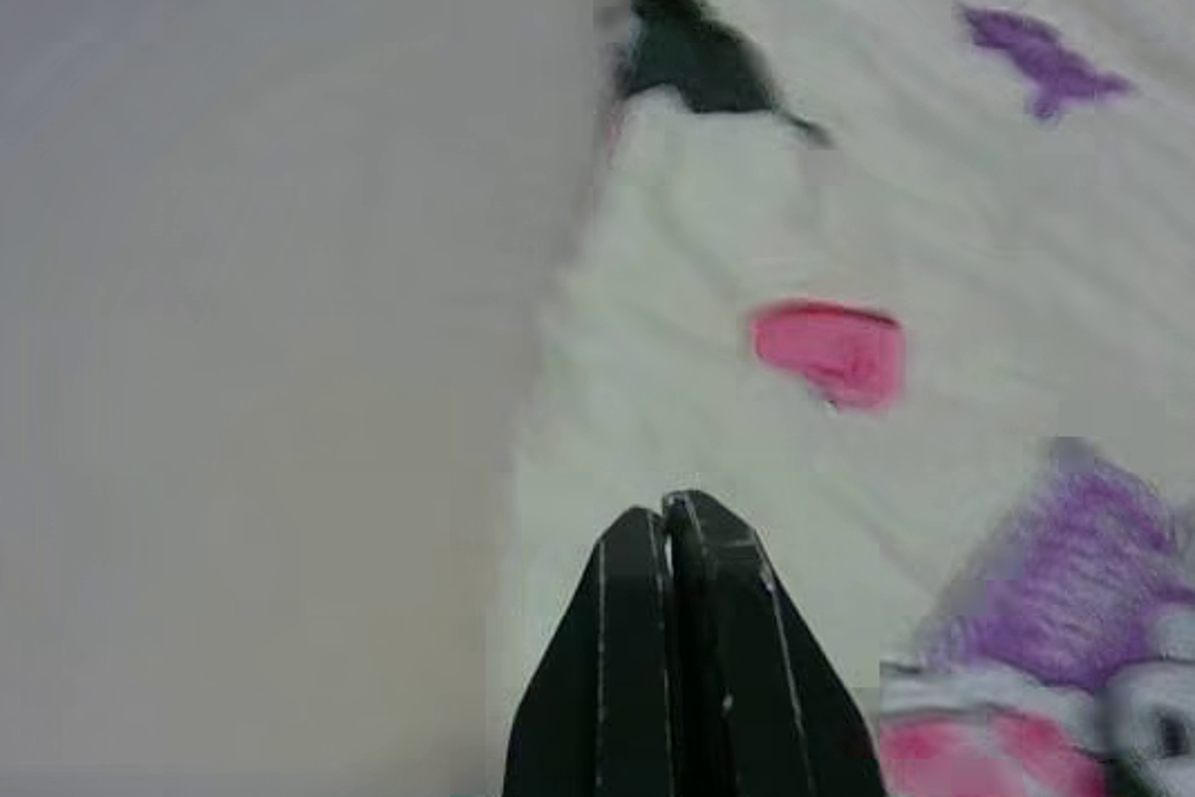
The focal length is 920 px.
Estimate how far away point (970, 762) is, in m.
0.312
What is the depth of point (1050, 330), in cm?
41.5
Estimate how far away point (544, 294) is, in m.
0.443
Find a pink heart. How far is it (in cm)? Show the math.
Position in the image: (829, 345)
Edges: (750, 337), (903, 369)
Size in the image = sqrt((903 - 750)^2 + (369 - 337)^2) = 156 px
Real size ≈ 6.7 cm
Depth = focal length * real size / size in the image = 920 * 6.7 / 156 = 39.5 cm
